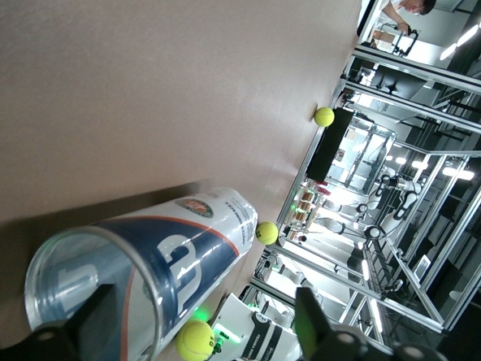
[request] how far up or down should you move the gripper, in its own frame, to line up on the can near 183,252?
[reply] Up by 0.026 m
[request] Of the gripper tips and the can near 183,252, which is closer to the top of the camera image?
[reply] The can near 183,252
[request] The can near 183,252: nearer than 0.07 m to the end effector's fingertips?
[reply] Yes
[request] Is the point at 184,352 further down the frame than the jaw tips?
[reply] Yes
